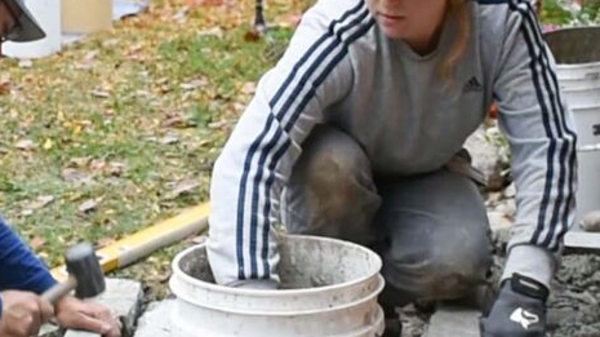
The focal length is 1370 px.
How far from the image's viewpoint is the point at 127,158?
6.67 m

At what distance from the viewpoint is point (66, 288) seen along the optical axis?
3.66 meters

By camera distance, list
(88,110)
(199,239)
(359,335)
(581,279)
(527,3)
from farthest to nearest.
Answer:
1. (88,110)
2. (199,239)
3. (581,279)
4. (527,3)
5. (359,335)

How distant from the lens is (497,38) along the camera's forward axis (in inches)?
145

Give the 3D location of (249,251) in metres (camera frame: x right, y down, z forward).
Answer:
(-0.12, 0.20, 3.31)

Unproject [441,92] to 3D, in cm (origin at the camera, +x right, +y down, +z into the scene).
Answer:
(37, -20, 371)

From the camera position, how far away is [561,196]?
3782 millimetres

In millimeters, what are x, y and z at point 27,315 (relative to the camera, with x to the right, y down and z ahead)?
(-695, 376, 3455)

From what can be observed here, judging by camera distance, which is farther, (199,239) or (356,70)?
(199,239)

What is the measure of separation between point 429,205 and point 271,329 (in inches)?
42.8

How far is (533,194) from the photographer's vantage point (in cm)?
380

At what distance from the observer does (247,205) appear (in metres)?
3.37

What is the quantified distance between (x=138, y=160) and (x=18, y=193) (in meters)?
0.67

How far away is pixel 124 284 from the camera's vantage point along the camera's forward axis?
466cm

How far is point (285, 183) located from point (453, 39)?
57 centimetres

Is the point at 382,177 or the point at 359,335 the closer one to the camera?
the point at 359,335

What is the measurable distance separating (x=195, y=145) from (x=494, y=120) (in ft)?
4.81

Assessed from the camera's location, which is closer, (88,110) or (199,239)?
(199,239)

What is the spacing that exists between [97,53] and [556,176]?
569cm

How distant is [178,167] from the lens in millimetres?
6466

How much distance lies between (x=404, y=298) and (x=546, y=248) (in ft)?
1.48

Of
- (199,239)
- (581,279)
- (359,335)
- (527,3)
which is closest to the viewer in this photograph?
(359,335)

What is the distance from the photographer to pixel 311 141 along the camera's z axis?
3.80 meters
